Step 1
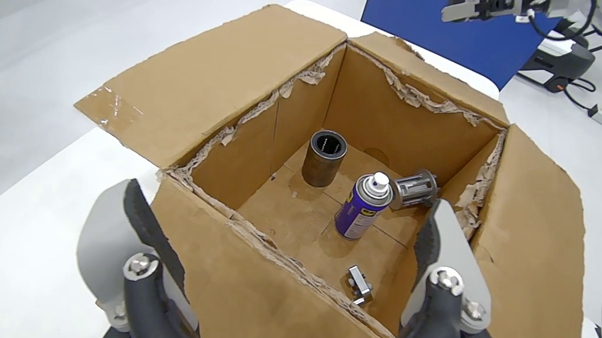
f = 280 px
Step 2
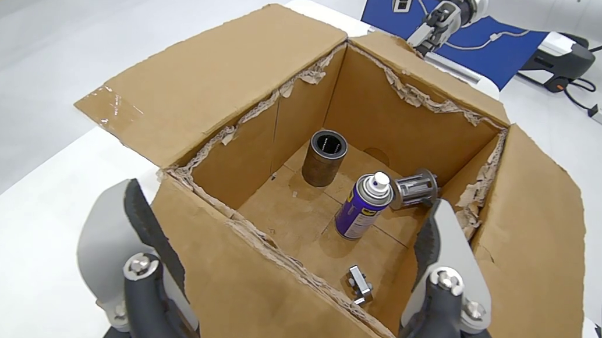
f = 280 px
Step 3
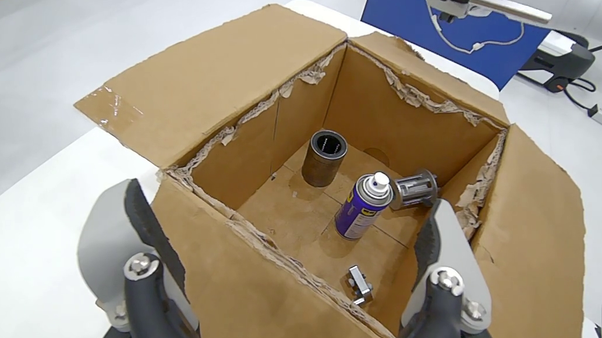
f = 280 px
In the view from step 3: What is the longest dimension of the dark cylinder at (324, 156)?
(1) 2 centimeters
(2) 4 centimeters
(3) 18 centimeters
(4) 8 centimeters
4
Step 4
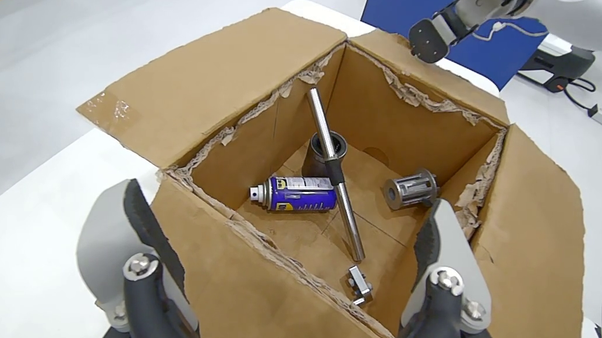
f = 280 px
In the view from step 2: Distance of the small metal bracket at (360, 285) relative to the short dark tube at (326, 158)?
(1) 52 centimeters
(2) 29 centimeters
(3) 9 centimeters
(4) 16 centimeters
4
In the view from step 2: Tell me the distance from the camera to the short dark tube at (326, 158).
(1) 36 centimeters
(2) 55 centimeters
1
